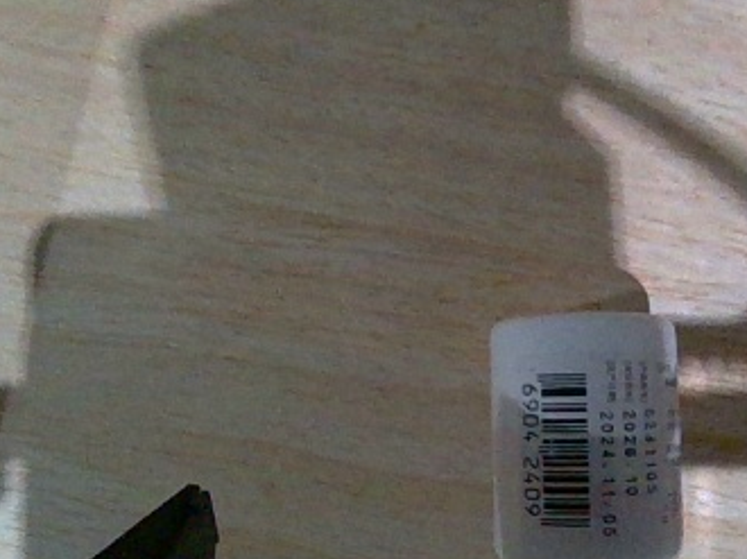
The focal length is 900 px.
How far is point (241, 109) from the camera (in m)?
0.170
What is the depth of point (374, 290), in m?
0.164
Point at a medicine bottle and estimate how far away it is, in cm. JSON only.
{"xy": [589, 505], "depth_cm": 12.9}
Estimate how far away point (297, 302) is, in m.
0.165
